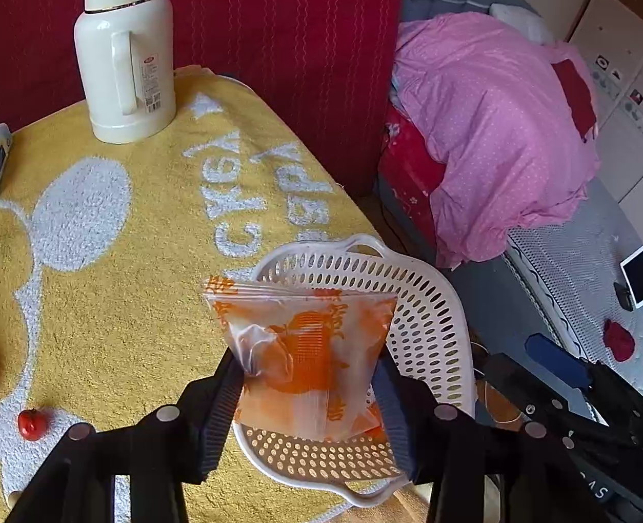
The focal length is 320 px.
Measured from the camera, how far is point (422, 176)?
111.2cm

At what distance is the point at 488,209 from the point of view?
0.91 m

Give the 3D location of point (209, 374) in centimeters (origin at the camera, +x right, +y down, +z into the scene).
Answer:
(-8.9, 9.0, 23.0)

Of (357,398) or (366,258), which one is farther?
(366,258)

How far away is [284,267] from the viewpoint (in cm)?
22.9

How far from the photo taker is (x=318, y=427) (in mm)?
100

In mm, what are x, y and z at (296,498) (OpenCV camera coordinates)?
(-17, 181, 192)

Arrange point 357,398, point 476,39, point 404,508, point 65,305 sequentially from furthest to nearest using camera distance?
point 476,39 > point 65,305 > point 404,508 > point 357,398

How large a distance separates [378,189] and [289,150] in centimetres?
100.8

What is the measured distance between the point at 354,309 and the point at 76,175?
375 mm

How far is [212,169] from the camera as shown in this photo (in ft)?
1.10

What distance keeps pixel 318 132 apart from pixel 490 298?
85.9 cm

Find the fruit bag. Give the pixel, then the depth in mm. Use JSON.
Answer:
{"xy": [305, 359], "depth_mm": 95}

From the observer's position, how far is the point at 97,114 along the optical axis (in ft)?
0.95

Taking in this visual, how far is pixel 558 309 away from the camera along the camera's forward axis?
831 mm

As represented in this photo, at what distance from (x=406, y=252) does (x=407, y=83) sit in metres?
0.69

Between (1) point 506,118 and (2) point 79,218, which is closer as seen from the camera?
(2) point 79,218

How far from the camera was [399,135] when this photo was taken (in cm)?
117.3
